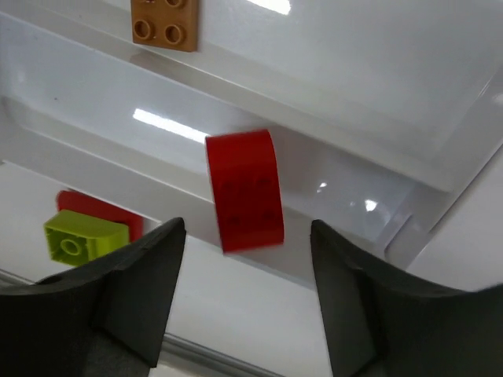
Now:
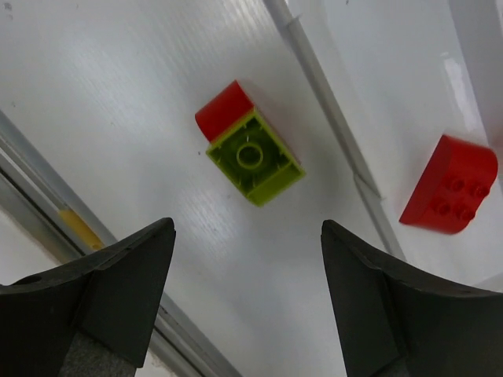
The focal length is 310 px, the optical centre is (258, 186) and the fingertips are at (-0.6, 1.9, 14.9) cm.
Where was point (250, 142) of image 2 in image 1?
[71, 240]
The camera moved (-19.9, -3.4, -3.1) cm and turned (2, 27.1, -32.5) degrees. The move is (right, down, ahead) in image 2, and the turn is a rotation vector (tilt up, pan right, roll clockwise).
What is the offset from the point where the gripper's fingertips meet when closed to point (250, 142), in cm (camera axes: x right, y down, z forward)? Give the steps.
Same point in image 1: (71, 240)
Lens distortion: small
Corrected for the turn = (71, 240) rotated by (-2, -27.1, 32.5) degrees = (-237, 51)
Disparity in x = -237 - 250 = -487 px
Pixels from centre = -237 - 258 = -495 px
Depth = (focal length * move right - pixels from centre * move ahead) / disparity = (310 * (-19.9) - (-495) * (-3.1)) / (-487) = (-6169 - 1534.5) / (-487) = -7703.5 / (-487) = 15.8 cm
Right of the camera = (x - centre x) * depth / focal length = (250 - 258) * 15.8 / 310 = -0.4 cm
Down from the camera = (y - centre y) * depth / focal length = (142 - 186) * 15.8 / 310 = -2.2 cm
Offset = (right, down, depth) - fingertips = (-0.4, -2.2, 15.8) - (-0.6, 1.9, 14.9) = (0.2, -4.1, 0.9) cm
Between the fingers? no
